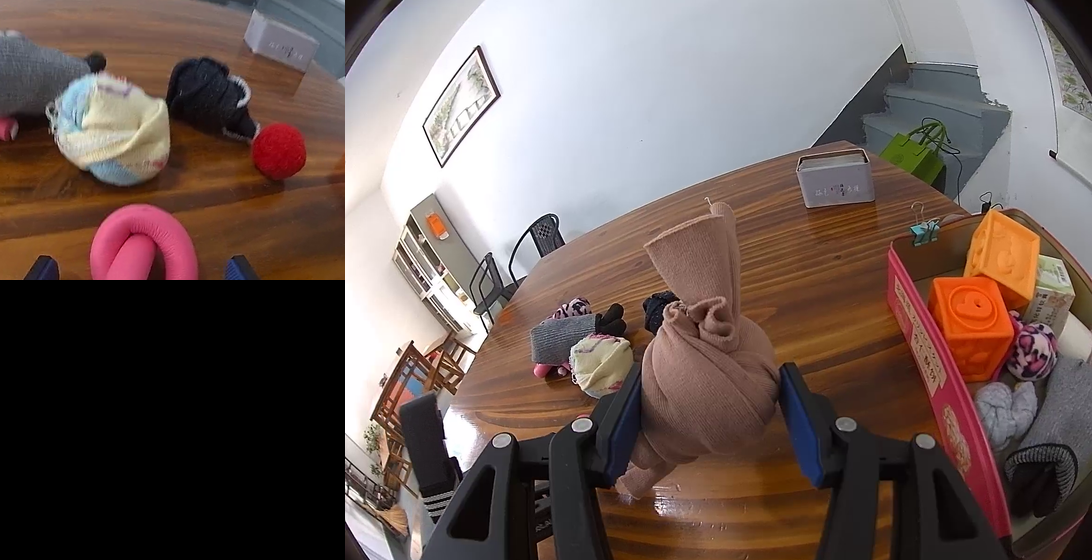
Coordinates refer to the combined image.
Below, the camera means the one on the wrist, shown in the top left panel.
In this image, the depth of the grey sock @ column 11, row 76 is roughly 13.8 cm.
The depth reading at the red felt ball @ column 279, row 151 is 18.8 cm.
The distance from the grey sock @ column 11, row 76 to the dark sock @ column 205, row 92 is 12.6 cm.
